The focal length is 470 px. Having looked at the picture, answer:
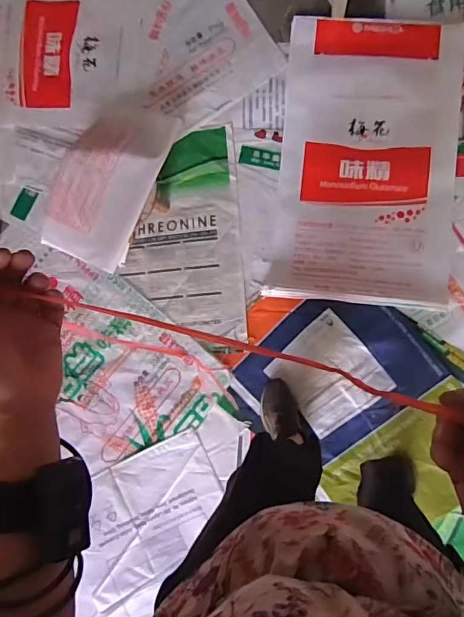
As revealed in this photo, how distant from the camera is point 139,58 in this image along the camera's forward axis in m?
1.56

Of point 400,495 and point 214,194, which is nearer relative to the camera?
point 400,495

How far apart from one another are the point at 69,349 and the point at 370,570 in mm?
1285

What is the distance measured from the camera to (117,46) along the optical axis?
1556 mm

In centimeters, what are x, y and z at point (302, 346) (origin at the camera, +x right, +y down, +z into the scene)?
(21.3, 11.2, 139.4)

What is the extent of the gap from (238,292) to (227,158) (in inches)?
17.07

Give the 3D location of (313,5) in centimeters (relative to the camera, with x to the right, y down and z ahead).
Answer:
(25.7, -95.6, 143.5)

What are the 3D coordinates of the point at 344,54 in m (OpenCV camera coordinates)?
(0.356, -0.803, 1.438)

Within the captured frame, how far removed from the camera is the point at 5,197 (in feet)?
5.18

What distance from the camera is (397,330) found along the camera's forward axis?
4.540 feet

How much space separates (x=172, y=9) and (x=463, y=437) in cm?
163.6

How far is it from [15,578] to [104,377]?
3.881 ft

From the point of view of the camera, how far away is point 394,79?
1420mm

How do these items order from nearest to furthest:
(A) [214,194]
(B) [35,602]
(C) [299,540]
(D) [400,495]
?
(B) [35,602]
(C) [299,540]
(D) [400,495]
(A) [214,194]

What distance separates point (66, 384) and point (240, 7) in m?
1.34

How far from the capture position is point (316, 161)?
4.736ft

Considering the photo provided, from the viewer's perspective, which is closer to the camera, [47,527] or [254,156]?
[47,527]

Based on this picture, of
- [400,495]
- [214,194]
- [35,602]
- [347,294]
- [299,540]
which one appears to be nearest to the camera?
[35,602]

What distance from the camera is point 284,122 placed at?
1461 millimetres

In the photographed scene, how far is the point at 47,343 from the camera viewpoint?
425 mm

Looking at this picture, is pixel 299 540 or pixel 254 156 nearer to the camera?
pixel 299 540

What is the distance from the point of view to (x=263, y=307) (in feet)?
4.74

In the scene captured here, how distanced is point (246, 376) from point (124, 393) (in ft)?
1.30
